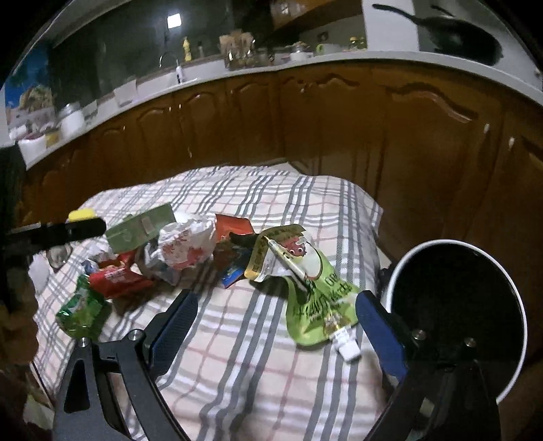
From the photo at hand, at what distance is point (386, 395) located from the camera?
0.377 ft

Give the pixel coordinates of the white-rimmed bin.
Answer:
(457, 311)

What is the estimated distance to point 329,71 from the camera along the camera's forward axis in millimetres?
668

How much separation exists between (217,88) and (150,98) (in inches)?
17.51

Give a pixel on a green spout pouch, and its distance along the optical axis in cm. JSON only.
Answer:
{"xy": [312, 291], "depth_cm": 17.1}

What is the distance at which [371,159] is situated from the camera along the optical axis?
693mm

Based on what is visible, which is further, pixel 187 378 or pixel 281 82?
pixel 281 82

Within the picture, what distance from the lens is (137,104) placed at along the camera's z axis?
93.8 cm

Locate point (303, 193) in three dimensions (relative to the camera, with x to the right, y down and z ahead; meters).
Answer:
(0.043, -0.063, 0.322)

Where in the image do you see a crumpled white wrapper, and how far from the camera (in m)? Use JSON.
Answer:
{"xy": [186, 244], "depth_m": 0.188}

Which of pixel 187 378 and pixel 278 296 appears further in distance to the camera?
pixel 278 296

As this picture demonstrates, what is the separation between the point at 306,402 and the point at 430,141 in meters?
0.626

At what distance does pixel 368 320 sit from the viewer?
0.095m

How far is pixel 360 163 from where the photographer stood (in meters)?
0.764

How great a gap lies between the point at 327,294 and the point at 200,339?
0.126 m

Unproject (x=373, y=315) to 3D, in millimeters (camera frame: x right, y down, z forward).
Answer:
(48, 41, 90)

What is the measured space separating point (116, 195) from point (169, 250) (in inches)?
18.08

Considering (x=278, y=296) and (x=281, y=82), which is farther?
(x=281, y=82)

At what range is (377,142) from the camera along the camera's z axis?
62.2 centimetres

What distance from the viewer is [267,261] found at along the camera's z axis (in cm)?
20.5
